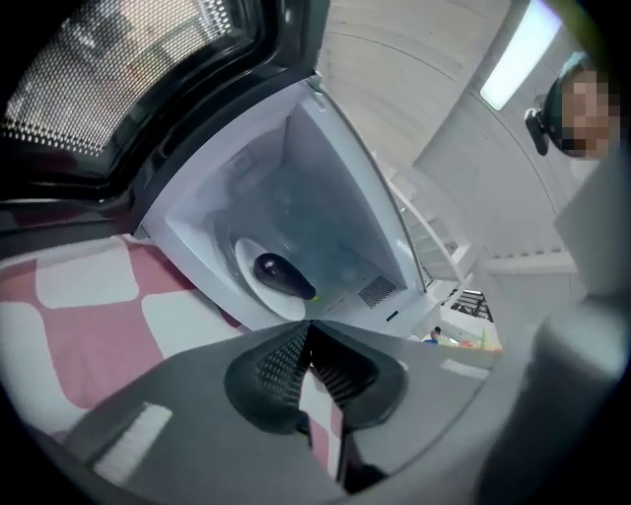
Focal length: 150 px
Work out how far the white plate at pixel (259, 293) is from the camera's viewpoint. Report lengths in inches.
6.2 inches
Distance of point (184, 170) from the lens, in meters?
0.096 meters
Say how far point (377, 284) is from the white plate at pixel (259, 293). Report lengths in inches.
7.7 inches
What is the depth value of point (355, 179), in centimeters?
14.1 centimeters
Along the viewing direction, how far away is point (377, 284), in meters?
0.247 meters
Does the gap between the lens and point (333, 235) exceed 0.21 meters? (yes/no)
yes
